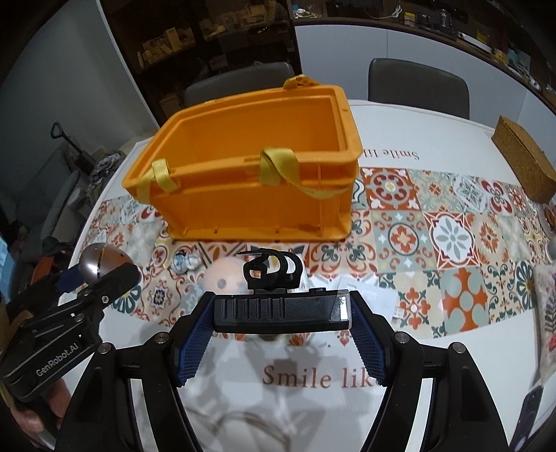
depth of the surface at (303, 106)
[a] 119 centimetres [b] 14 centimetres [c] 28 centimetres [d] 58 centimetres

[c] 28 centimetres

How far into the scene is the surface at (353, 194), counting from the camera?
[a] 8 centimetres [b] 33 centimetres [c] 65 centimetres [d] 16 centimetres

[b] 33 centimetres

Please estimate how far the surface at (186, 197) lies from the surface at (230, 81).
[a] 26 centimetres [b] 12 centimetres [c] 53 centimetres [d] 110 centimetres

[c] 53 centimetres

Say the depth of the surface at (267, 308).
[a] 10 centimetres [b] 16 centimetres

[a] 10 centimetres

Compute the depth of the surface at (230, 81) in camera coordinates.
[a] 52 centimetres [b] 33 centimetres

[a] 52 centimetres

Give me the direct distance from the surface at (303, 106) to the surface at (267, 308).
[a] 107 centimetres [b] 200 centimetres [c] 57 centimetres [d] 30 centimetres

[d] 30 centimetres

